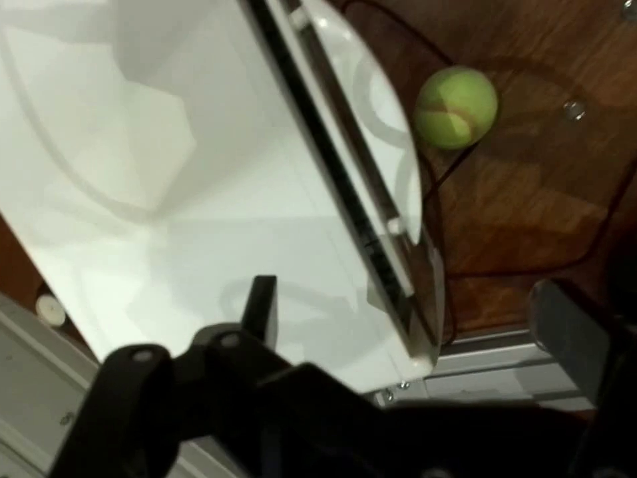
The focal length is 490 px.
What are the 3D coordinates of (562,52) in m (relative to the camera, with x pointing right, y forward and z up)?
(0.193, 0.389, 0.148)

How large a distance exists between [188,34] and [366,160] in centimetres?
11.1

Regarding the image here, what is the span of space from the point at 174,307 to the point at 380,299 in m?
0.135

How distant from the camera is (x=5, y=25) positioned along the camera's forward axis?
0.268 meters

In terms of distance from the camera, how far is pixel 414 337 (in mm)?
293

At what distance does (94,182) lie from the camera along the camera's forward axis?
0.295 metres

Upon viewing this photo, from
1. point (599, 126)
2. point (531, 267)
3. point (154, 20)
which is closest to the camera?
point (154, 20)

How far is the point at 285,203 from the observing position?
0.892 ft

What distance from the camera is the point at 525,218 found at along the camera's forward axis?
17.46 inches

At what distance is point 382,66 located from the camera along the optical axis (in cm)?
42.4

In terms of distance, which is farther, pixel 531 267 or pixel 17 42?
pixel 531 267

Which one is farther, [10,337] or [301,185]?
[10,337]

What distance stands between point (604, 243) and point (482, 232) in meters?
0.103

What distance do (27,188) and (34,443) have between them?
146.0 centimetres

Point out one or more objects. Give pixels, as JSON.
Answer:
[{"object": "cord", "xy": [622, 190]}]

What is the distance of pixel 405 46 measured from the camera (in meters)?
0.414

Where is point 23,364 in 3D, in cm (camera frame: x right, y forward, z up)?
(-95.2, 156.7, -40.6)

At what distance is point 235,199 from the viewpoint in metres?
0.278
